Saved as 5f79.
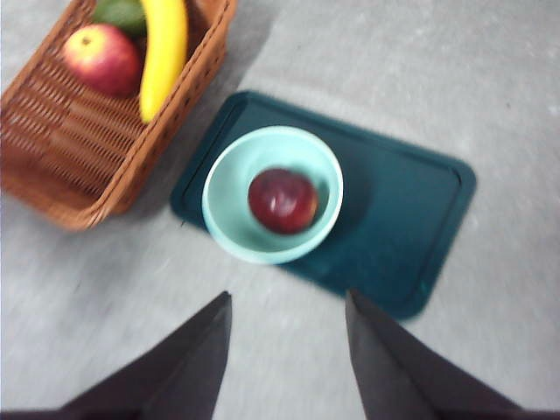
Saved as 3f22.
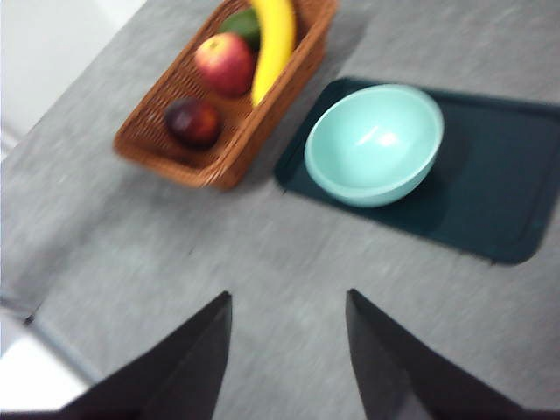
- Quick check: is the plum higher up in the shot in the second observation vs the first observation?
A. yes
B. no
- A
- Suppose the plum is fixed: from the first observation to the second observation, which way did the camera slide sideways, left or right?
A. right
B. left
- A
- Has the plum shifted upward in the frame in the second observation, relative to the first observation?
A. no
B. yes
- B
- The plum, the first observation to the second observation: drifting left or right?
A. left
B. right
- A
